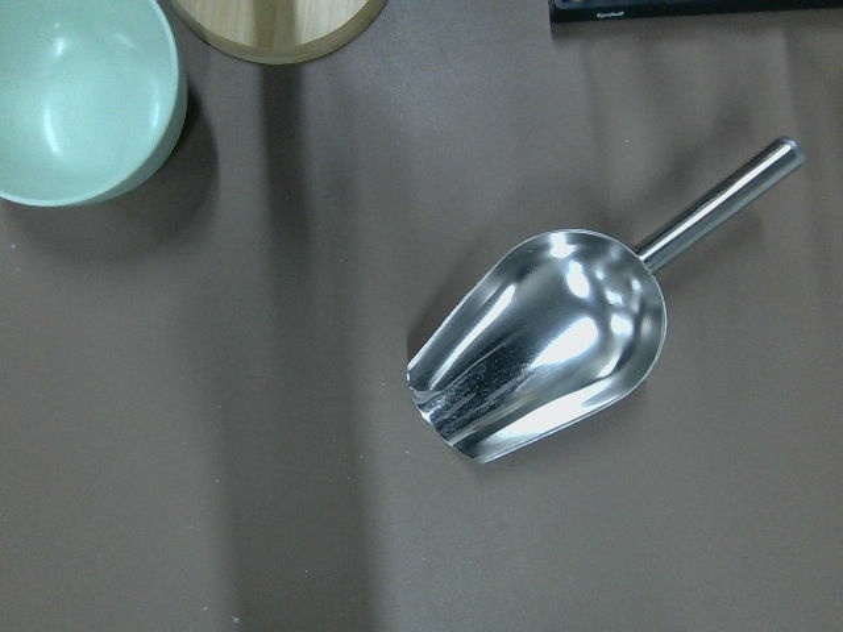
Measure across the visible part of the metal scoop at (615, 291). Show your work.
Real span ≈ 7.8 cm
Endpoints: (585, 230), (653, 365)
Span in pixels = √((653 − 585)² + (365 − 230)²) = 151 px
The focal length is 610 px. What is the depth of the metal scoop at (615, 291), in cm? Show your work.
Depth = focal length × real span ÷ span in pixels = 610 × 7.8 ÷ 151 = 31.5 cm
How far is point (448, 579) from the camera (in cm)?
35.7
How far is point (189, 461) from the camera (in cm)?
36.4
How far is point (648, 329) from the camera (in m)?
0.318
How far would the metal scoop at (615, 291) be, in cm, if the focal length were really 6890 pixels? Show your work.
Depth = focal length × real span ÷ span in pixels = 6890 × 7.8 ÷ 151 = 355.9 cm
